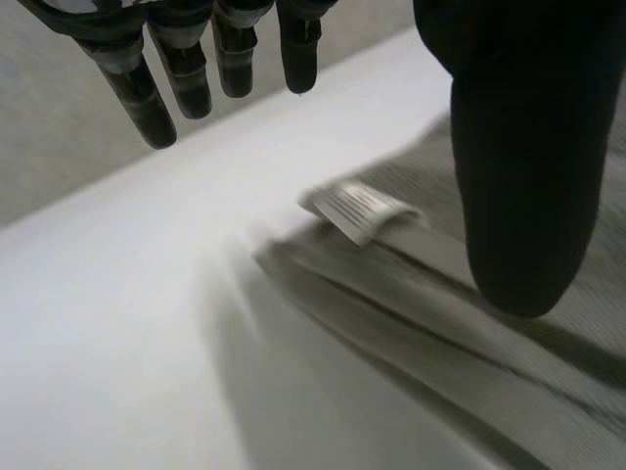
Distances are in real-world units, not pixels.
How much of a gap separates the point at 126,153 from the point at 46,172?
0.121 m

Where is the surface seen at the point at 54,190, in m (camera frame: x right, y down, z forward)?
(-0.417, -0.077, 0.612)

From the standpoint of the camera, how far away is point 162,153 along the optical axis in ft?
2.101

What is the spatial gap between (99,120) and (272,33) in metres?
0.322

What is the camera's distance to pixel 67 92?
570 mm

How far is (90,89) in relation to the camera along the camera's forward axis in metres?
0.582

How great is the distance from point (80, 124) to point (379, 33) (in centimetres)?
55.9

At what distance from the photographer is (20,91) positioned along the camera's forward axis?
546mm

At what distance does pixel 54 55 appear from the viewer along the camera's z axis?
0.548 m

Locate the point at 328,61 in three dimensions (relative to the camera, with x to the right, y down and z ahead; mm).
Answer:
(27, -334, 722)

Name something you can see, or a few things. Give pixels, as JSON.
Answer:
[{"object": "white sewn label", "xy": [357, 210]}]

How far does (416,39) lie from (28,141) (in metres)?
0.686

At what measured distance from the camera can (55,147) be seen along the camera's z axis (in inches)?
23.22

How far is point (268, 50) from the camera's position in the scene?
0.670m

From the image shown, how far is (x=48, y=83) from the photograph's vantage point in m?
0.556
